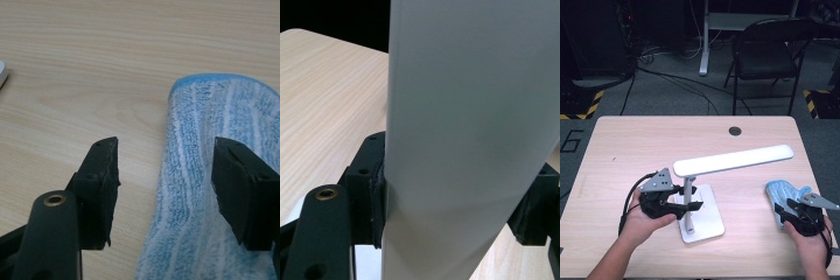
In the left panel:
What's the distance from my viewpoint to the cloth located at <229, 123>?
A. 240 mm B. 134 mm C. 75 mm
B
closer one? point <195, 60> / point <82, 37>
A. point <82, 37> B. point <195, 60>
B
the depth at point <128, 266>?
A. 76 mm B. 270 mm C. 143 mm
C
